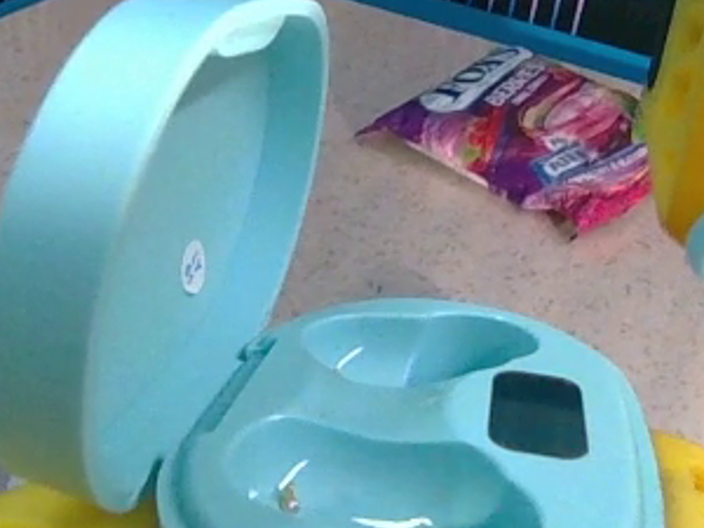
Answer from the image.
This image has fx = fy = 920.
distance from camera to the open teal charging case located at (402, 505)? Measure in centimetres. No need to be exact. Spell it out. Seven centimetres
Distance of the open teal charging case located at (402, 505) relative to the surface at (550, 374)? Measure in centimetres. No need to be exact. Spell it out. Two centimetres
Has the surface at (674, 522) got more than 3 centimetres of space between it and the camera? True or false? True
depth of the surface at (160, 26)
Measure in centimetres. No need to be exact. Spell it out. Six centimetres
